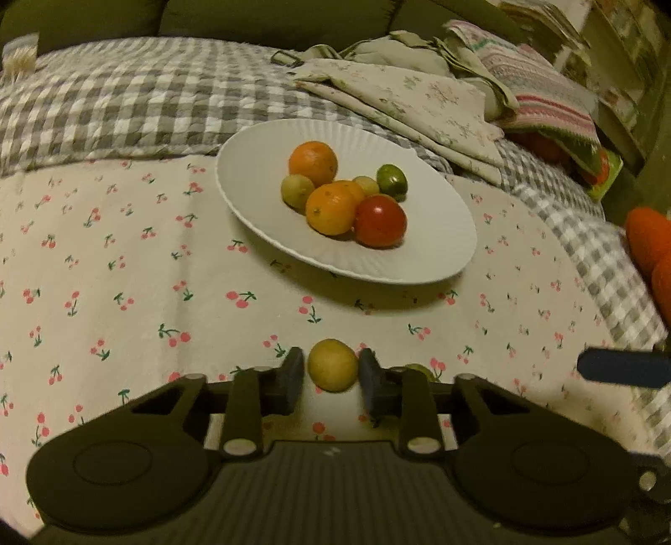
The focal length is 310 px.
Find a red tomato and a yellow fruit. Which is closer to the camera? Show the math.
Red tomato: pixel (381, 222), depth ≈ 20.8 cm
Yellow fruit: pixel (331, 360), depth ≈ 14.3 cm
Depths: 14.3 < 20.8
Closer: yellow fruit
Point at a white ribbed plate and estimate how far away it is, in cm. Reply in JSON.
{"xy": [439, 243], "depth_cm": 23.3}
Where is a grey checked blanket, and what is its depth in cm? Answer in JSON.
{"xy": [136, 97], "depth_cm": 22.2}
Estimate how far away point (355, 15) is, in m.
0.55
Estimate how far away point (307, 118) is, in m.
0.29
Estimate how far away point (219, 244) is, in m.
0.20
